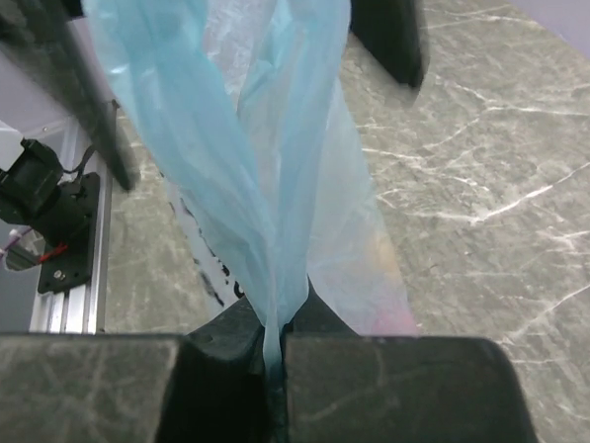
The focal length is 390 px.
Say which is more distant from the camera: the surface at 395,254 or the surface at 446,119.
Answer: The surface at 446,119.
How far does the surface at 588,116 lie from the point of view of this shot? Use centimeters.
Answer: Approx. 46.6 centimeters.
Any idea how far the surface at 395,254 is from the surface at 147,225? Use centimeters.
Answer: Approx. 33.1 centimeters.
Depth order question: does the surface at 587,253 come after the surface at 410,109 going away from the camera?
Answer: No.
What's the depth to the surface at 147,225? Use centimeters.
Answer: Approx. 53.3 centimeters.
